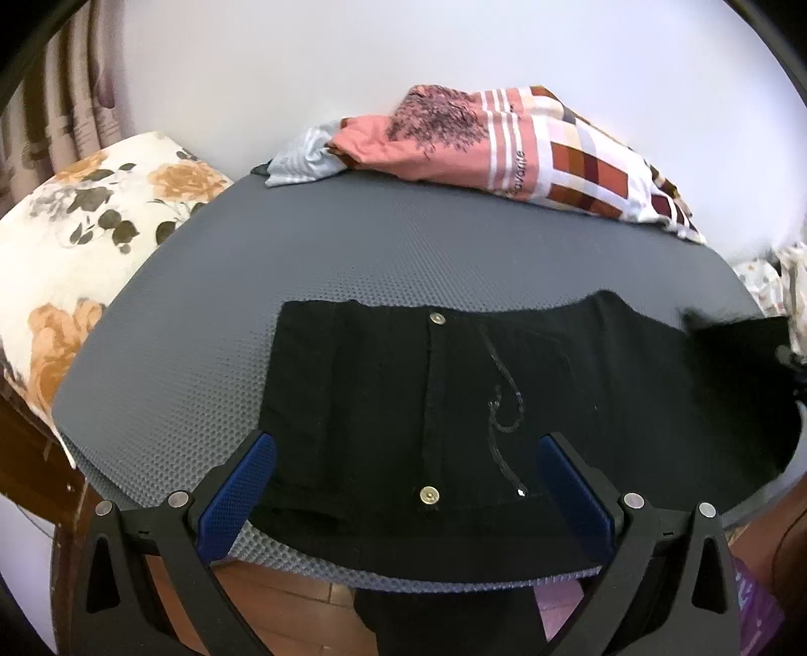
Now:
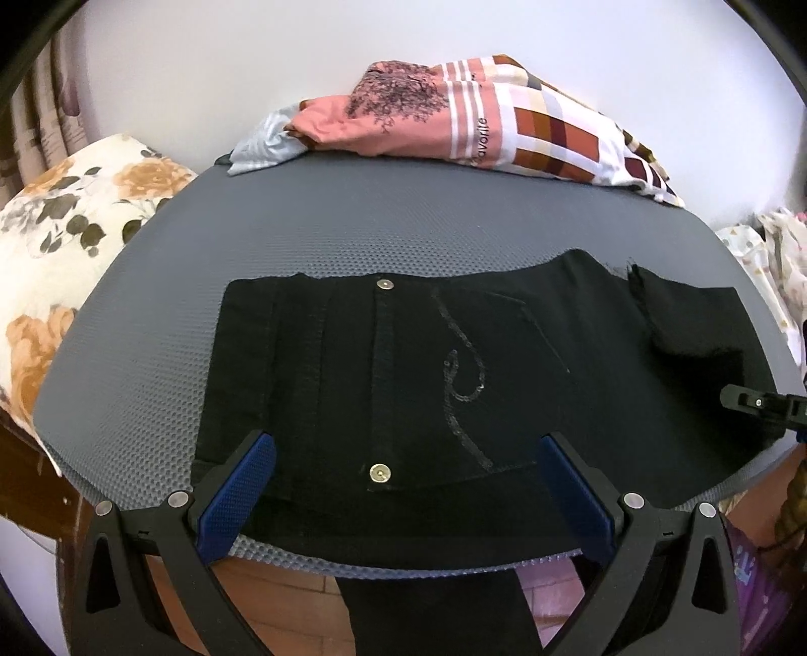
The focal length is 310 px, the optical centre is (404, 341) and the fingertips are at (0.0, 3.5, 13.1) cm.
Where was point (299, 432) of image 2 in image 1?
[354, 454]
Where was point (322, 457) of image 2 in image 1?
[376, 479]
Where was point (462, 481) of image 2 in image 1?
[500, 504]
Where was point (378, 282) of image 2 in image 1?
[431, 316]
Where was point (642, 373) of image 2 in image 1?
[661, 414]
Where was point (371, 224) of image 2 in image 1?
[413, 252]
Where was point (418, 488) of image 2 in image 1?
[462, 510]
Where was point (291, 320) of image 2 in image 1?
[347, 347]
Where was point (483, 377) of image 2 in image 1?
[522, 410]
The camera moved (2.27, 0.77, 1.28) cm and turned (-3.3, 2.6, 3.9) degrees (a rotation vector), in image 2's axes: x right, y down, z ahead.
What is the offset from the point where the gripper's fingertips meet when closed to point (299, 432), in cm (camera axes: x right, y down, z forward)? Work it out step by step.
Match in image 1: (354, 454)
Lens distortion: too large to triangulate
Estimated depth ≈ 14.3 cm
Right of the camera ≈ -5.2 cm
Down from the camera ≈ 4.5 cm
From the fingertips = (right, down, depth) - fingertips = (-5.2, 4.5, 14.3) - (0.0, 3.5, 13.1) = (-5.2, 1.0, 1.2) cm
Would the fingertips close on that exact spot? no
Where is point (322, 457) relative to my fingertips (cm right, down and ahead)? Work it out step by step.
Match in image 1: (376, 479)
Lens distortion: too large to triangulate
Estimated depth ≈ 14.0 cm
Right of the camera ≈ -4.0 cm
Down from the camera ≈ 5.7 cm
From the fingertips = (right, down, depth) - fingertips = (-4.0, 5.7, 14.0) - (0.0, 3.5, 13.1) = (-4.0, 2.2, 0.9) cm
Would the fingertips close on that exact spot? no
